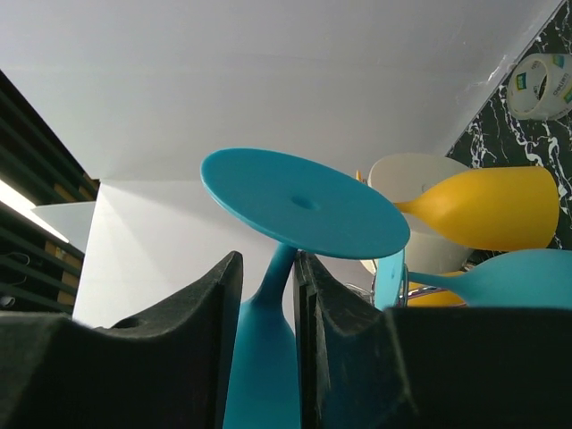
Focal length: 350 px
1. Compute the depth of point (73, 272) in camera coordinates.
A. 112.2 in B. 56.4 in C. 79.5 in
A.
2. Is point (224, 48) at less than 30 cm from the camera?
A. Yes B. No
B.
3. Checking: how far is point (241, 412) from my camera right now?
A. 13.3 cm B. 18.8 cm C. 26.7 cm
A.
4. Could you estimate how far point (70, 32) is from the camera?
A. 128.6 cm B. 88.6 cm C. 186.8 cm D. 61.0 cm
D.
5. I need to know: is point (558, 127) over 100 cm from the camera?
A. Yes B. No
B.
